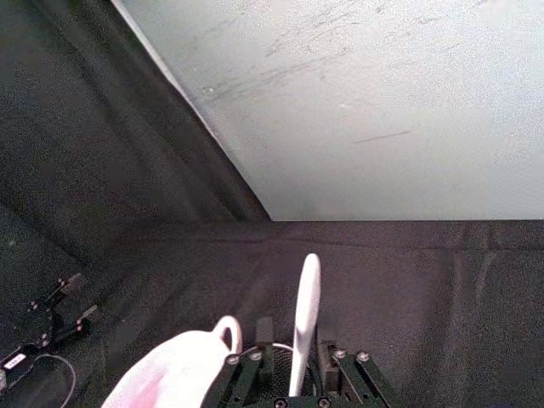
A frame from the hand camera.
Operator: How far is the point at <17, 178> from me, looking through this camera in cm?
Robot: Approximately 76.1 cm.
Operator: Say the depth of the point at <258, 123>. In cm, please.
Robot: That's 83.7 cm.
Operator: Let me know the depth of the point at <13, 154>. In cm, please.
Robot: It's roughly 75.1 cm from the lens.
